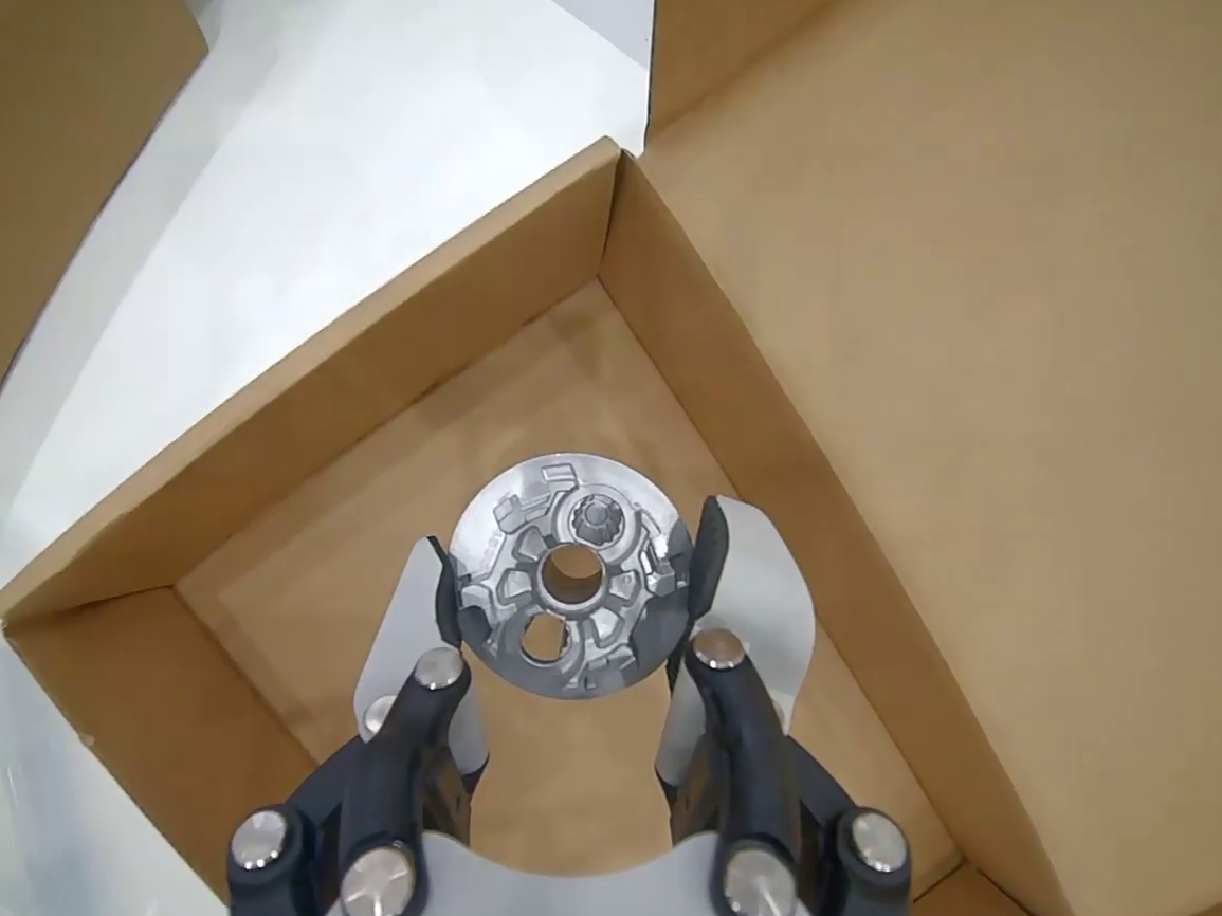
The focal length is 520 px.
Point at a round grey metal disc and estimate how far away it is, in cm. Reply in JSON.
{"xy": [508, 593], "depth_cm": 12.3}
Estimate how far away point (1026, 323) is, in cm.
12.1
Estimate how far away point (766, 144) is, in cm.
12.0
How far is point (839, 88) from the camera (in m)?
0.12
